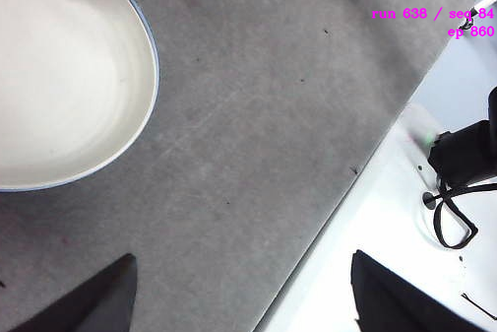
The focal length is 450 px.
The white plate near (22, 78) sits 25.1 centimetres from the gripper's fingertips.
